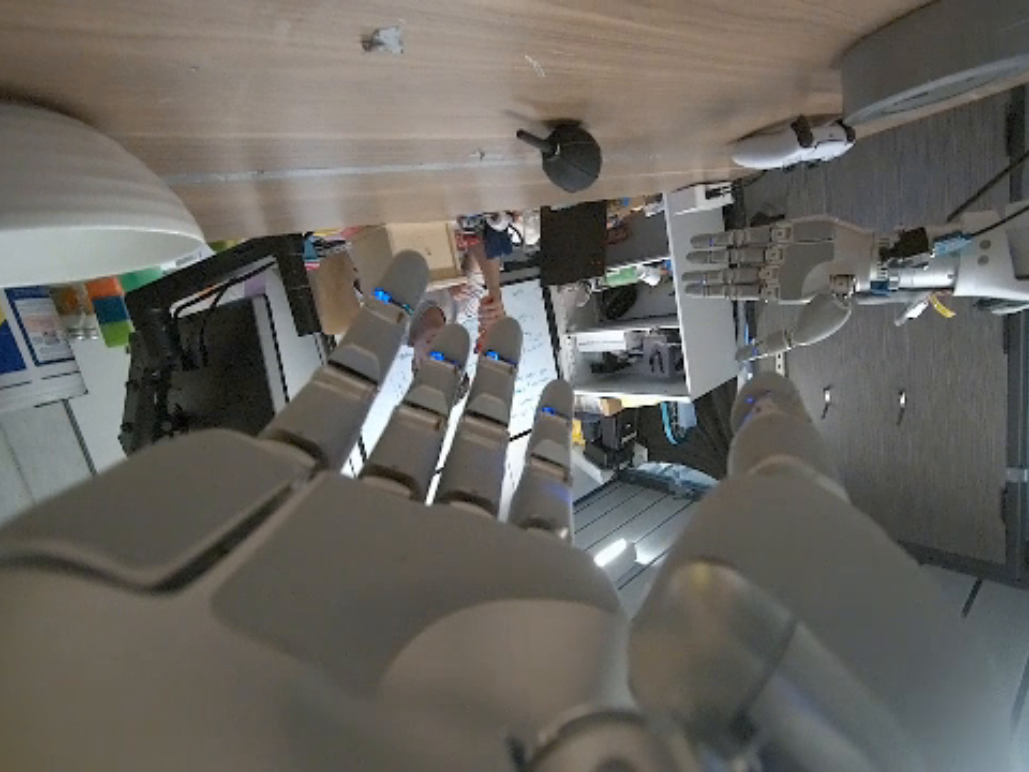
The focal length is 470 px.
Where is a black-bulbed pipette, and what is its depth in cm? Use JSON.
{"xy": [569, 157], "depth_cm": 43.0}
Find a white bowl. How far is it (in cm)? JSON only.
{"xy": [26, 204], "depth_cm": 20.1}
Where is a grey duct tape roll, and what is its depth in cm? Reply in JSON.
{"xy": [944, 52], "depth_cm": 35.7}
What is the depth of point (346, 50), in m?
0.246
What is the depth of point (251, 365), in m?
0.794
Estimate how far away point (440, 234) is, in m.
0.857
